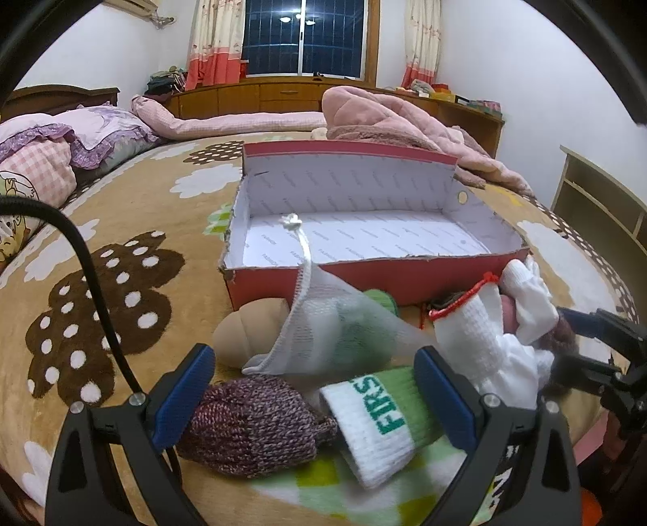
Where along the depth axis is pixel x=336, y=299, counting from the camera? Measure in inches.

About 4.4in.

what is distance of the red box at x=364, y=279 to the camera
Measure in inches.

Looks like 6.1in.

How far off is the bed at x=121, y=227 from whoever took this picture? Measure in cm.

30.4cm or so.

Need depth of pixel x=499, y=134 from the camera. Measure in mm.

Depth: 1336mm.

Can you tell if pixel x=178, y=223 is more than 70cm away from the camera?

no

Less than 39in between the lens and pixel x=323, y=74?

no

